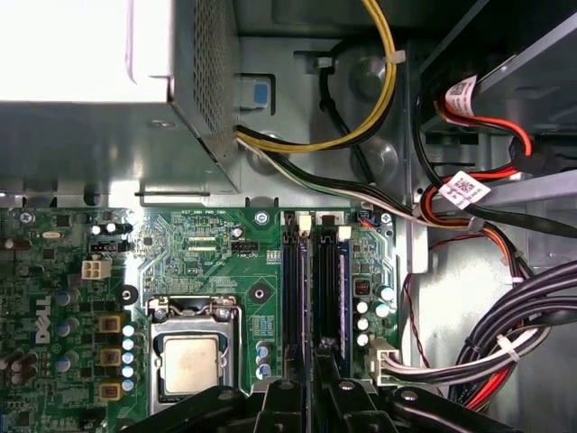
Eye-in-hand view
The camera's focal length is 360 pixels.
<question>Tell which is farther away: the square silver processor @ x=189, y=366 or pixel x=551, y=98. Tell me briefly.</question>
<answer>The square silver processor @ x=189, y=366, I'd say.</answer>
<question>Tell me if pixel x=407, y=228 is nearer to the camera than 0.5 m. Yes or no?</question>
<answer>yes</answer>
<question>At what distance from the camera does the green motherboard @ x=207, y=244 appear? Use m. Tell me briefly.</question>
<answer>Approximately 0.206 m.</answer>
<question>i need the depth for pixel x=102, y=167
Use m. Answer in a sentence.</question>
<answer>It's about 0.129 m away.</answer>
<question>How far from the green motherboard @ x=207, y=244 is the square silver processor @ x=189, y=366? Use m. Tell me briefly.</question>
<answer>Looks like 0.068 m.</answer>
